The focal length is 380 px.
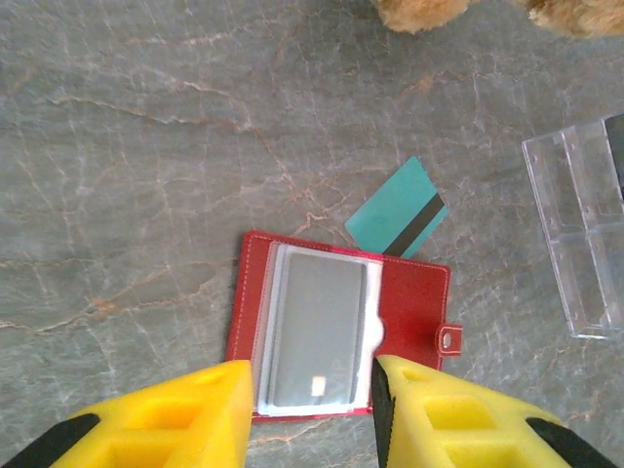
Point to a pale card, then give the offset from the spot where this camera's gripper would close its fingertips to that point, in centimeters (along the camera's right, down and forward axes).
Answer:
[317,337], offset (0.5, 2.6, 13.1)

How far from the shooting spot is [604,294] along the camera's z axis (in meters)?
0.408

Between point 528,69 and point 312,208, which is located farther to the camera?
point 528,69

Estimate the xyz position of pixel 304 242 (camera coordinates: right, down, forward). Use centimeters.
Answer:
(-0.2, 0.4, 23.1)

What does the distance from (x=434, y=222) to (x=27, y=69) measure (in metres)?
0.263

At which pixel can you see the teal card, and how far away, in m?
[395, 210], 0.274 m

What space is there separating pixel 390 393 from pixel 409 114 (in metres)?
0.254

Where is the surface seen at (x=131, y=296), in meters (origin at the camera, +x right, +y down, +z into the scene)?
(-0.087, 0.031, 0.188)

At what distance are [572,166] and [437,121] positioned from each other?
189 millimetres

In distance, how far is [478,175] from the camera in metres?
0.322

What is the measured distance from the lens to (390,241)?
0.885 ft

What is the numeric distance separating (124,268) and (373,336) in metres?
0.156

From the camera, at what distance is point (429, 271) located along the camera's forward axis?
27.6cm

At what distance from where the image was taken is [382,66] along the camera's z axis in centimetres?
27.9

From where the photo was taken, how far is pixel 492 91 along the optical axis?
0.339 metres

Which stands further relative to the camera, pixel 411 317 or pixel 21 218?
pixel 411 317

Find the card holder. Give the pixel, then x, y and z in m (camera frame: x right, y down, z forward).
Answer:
[410,302], at (0.072, 0.047, 0.266)

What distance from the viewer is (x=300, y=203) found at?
23.8cm

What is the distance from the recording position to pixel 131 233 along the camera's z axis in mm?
190

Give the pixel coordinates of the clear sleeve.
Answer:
(276, 322)

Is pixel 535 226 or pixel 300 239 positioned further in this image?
pixel 535 226
